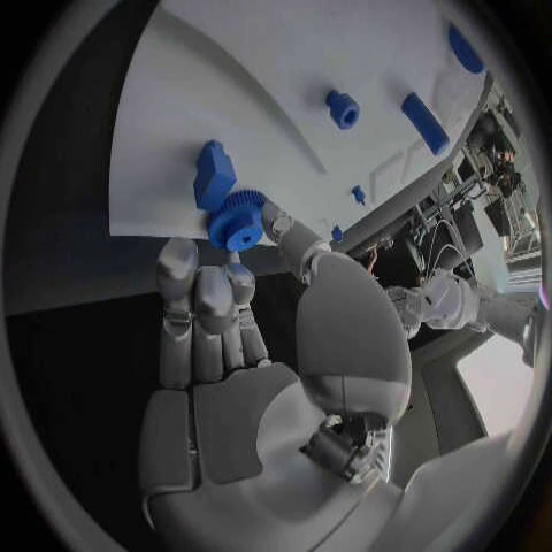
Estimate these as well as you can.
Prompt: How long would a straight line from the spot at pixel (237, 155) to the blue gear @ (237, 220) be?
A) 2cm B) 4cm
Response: B

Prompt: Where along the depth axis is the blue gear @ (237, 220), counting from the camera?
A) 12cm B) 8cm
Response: A

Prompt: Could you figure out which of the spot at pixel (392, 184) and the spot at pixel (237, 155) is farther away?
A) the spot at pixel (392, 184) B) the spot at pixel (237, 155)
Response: A

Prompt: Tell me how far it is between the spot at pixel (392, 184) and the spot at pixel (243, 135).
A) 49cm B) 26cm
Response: B

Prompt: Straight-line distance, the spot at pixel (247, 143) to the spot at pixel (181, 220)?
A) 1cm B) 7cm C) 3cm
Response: B

